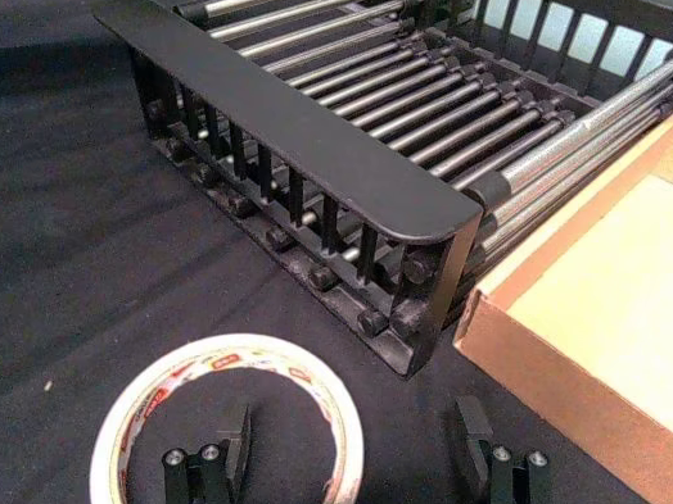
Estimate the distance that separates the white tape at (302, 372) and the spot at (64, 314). 111 mm
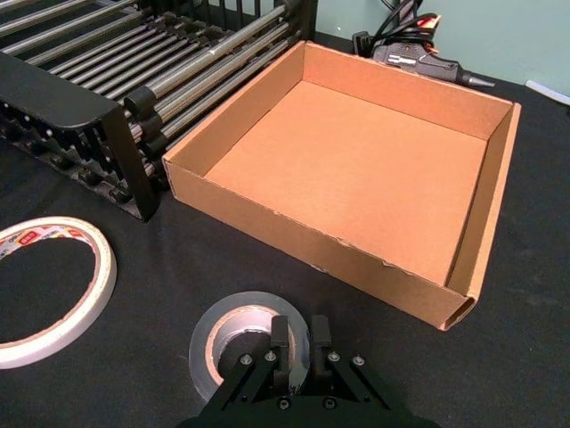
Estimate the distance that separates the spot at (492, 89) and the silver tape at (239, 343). 359 mm
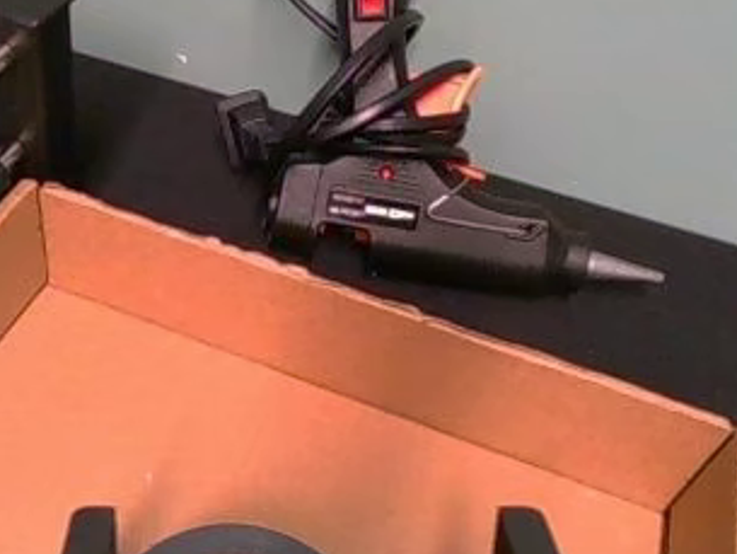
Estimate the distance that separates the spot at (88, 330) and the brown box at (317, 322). 71 mm
